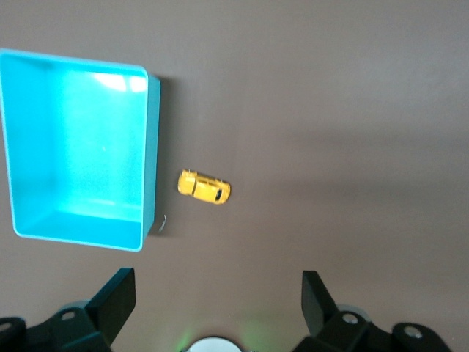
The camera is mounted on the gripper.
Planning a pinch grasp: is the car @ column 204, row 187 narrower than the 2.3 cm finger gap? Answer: Nope
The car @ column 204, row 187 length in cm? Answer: About 10.8 cm.
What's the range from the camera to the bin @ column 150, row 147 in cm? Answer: I'd say 50.7 cm.
